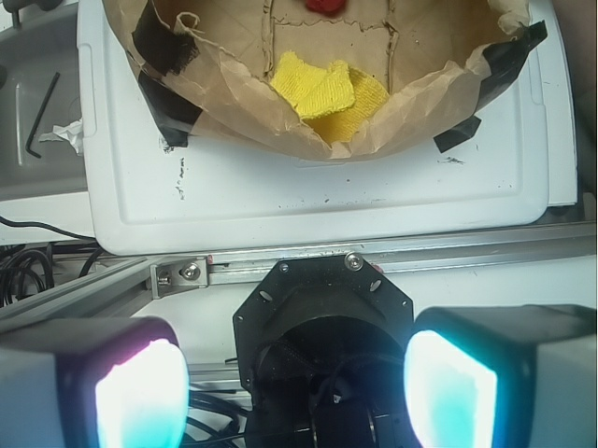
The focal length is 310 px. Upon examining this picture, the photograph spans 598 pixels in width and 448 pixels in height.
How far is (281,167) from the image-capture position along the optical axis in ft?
0.91

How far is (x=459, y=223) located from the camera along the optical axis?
272 mm

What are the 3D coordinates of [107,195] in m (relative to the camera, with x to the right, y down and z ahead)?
(-0.165, -0.030, 0.282)

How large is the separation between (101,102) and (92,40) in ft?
0.20

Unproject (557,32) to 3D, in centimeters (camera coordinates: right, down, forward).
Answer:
(27.3, -19.5, 26.4)

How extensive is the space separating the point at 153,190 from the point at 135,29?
14.9 centimetres

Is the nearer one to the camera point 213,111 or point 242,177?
point 213,111

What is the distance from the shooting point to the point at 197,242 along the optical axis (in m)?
0.28

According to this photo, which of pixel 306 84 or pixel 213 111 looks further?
pixel 306 84

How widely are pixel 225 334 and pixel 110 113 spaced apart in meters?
0.23

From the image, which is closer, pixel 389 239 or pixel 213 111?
pixel 213 111

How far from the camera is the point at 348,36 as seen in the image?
264mm

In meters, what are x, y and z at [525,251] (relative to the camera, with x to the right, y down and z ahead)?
(0.225, 0.022, 0.273)

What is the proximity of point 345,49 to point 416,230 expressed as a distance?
172mm

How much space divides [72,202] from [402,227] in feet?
1.07

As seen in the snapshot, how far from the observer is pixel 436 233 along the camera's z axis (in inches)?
10.79

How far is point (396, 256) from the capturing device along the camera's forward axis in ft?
0.90

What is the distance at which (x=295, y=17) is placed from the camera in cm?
26.3

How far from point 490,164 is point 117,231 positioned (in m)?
0.35

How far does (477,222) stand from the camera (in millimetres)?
272

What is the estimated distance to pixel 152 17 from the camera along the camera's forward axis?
151mm
